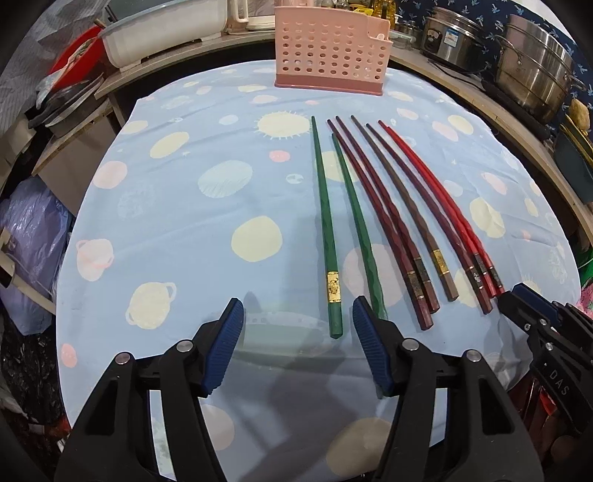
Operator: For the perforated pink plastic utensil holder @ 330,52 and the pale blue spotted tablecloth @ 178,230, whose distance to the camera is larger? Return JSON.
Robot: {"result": "perforated pink plastic utensil holder"}
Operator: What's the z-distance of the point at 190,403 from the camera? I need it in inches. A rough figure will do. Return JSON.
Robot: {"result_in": 2}
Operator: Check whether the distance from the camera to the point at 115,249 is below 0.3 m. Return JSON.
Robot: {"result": true}
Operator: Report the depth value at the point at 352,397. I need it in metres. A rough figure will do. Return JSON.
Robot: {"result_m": 0.10}
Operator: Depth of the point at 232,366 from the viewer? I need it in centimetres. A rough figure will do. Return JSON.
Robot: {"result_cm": 11}
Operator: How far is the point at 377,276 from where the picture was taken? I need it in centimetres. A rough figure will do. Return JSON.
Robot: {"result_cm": 14}
